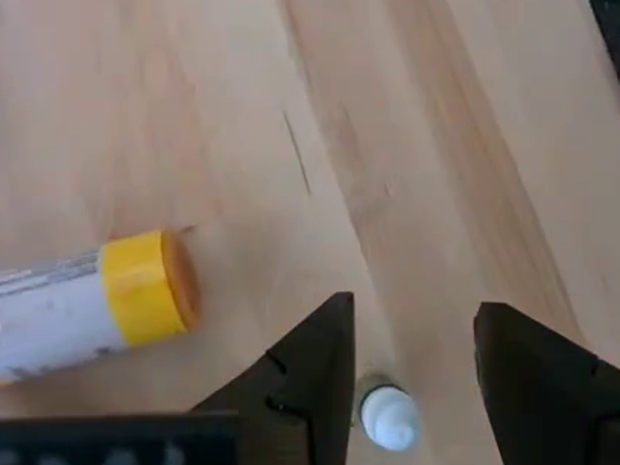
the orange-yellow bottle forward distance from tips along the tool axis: 2.4 centimetres
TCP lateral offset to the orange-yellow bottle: Left by 10.5 centimetres
